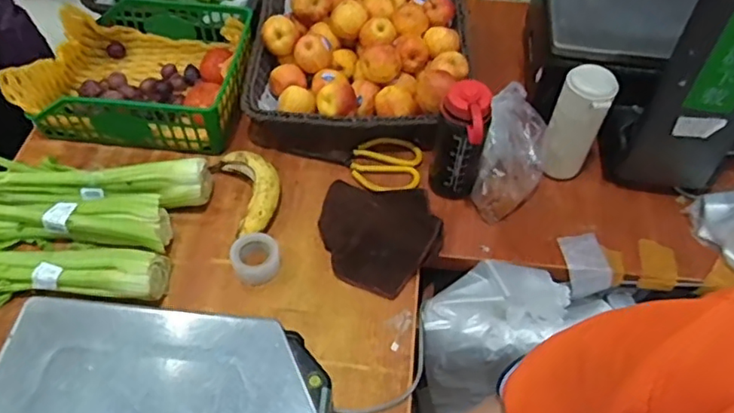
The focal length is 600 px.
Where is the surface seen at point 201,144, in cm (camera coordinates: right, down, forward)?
(-24.0, -9.0, 86.4)

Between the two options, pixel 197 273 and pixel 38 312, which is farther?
pixel 197 273

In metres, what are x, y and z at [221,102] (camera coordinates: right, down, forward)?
(-0.209, -0.150, 0.859)

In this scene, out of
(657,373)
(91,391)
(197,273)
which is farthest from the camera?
(197,273)

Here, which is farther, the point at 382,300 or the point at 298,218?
the point at 298,218

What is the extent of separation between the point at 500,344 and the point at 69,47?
781 mm

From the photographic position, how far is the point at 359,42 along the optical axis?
95.8cm

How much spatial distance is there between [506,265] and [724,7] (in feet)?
1.253

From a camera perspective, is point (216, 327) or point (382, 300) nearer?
point (216, 327)

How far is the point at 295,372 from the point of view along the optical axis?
530mm

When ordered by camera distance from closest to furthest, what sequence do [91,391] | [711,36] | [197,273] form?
[91,391]
[711,36]
[197,273]

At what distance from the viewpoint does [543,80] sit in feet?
2.897

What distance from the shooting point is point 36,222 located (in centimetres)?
76.6

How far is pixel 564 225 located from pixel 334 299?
0.332 meters

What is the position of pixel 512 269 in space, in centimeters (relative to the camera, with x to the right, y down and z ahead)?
(19.0, 8.2, 78.0)

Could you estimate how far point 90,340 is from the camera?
0.539 m

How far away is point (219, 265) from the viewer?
0.776m

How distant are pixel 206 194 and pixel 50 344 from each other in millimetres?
316

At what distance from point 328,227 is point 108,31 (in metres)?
0.556

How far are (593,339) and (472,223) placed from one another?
1.752 ft

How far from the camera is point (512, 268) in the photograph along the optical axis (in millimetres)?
780

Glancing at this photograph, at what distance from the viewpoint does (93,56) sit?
99.2 cm

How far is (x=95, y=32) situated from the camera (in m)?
0.991
